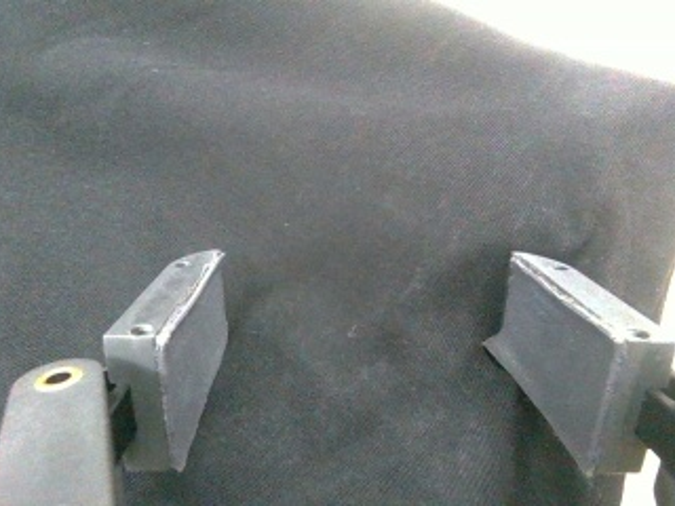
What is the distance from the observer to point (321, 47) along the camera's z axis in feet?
0.600

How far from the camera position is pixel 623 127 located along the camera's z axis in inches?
5.89

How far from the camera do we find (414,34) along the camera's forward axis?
7.19 inches

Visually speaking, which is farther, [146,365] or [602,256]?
[602,256]

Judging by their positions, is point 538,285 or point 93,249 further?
point 93,249

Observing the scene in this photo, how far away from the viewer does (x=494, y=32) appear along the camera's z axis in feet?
0.591

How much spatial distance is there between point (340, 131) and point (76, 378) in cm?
12.1

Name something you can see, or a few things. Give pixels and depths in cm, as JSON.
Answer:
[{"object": "cloth", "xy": [298, 138], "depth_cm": 16.0}]

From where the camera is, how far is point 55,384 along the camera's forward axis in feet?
0.207

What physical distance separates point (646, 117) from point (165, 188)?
0.163 meters

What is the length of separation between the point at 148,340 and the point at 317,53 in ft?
0.489

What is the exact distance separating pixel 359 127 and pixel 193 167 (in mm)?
60

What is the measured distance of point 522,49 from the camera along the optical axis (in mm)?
177

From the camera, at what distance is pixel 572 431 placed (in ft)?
0.253

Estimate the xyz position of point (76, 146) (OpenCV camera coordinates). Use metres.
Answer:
(-0.095, -0.039, 0.163)

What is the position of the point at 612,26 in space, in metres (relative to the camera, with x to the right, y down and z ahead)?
(0.109, -0.090, 0.185)

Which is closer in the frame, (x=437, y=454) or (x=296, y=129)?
(x=437, y=454)

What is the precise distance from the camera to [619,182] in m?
0.136
